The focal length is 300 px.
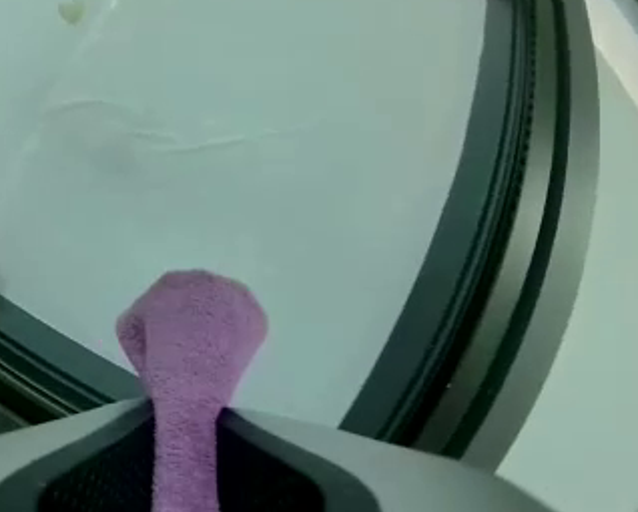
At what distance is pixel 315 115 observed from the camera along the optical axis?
0.833 ft

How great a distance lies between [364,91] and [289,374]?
25.6cm

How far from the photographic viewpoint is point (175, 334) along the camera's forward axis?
8.5cm

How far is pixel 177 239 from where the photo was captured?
8.58 inches

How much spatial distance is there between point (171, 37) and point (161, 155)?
0.381ft

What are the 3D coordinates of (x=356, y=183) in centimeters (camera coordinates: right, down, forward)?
(3.3, -6.0, 26.5)

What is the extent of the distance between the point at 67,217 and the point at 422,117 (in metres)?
0.334

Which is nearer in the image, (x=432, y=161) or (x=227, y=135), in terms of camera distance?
(x=227, y=135)

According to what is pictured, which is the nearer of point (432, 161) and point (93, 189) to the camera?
point (93, 189)

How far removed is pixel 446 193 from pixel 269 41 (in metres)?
0.210

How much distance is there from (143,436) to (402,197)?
0.262 m

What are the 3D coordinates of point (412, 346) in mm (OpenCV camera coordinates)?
(75, 69, 244)

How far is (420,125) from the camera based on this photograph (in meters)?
0.287

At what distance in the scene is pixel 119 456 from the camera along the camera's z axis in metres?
0.061

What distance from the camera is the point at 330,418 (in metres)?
0.258

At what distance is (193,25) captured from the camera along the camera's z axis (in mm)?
219

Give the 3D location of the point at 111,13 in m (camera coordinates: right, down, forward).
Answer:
(-0.172, -0.237, 0.192)

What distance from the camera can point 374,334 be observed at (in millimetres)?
270

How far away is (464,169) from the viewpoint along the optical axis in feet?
0.933

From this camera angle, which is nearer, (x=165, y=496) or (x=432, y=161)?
(x=165, y=496)

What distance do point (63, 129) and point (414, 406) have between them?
0.357 metres
